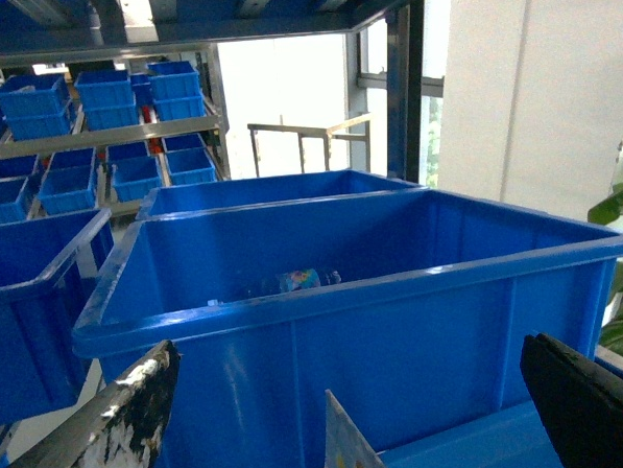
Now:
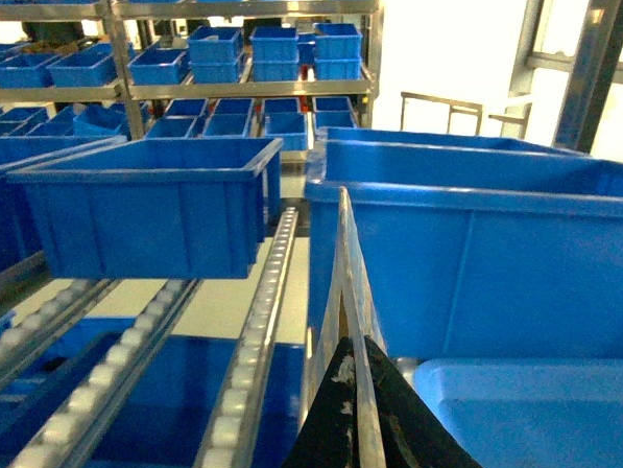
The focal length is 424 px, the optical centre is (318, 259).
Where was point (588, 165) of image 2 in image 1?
[417, 196]
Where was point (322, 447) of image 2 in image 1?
on the gripper
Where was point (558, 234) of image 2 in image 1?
[389, 318]
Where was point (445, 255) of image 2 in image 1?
[273, 371]
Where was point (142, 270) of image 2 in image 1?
out of view
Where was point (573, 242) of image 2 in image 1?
[406, 322]
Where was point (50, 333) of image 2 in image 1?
out of view
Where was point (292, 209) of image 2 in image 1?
hidden
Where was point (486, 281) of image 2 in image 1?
[327, 384]
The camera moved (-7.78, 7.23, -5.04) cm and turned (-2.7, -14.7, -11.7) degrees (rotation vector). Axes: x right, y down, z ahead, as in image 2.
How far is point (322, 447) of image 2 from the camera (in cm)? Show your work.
Match in image 1: it moves with the camera, so can't triangulate
Estimated depth ≈ 6.5 cm
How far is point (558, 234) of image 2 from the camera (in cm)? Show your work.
Match in image 1: (389, 318)
Lens distortion: small
With the camera's turn undone = (389, 318) rotated by (2.7, 14.7, 11.7) degrees = (494, 327)
Parallax in y = 327 − 234 = 93 px
Pixels from centre = 327 − 259 = 68 px
Depth = (focal length × move down − pixels from centre × move ahead) / parallax = (424 × 7.23 − 68 × (-5.04)) / 93 = (3065.52 − (-342.72)) / 93 = 3408.24 / 93 = 36.6 cm
